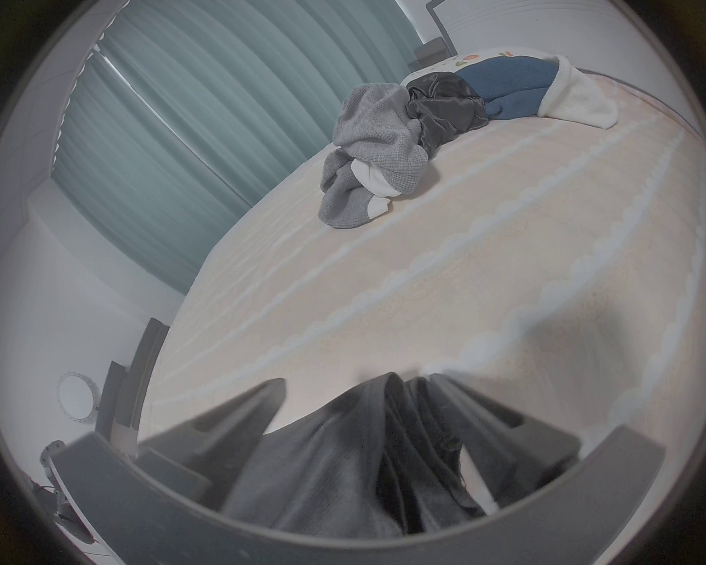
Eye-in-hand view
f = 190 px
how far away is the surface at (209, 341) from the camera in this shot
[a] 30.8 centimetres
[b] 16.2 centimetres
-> [a]
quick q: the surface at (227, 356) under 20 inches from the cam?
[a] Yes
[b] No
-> [a]
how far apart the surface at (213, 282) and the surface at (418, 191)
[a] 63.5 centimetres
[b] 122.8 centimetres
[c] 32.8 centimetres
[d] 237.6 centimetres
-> [a]
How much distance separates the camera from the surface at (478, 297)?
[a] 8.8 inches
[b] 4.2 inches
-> [b]
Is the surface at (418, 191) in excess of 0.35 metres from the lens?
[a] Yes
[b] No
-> [b]
